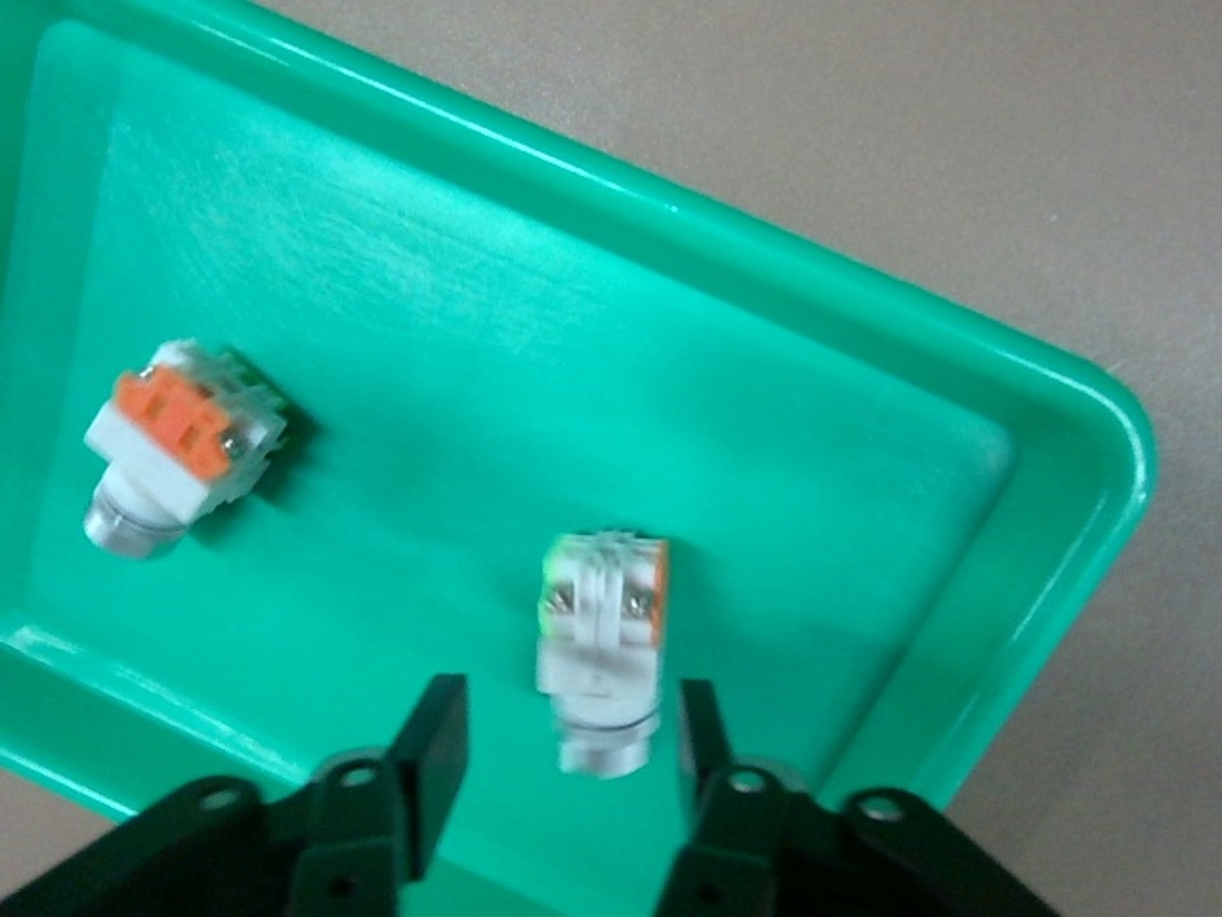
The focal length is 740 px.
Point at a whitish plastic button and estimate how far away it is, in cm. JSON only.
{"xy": [602, 646], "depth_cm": 19.3}
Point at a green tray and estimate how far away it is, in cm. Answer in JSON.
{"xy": [802, 440], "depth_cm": 20.4}
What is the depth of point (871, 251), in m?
0.189
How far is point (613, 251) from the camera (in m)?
0.198
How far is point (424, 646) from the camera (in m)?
0.239
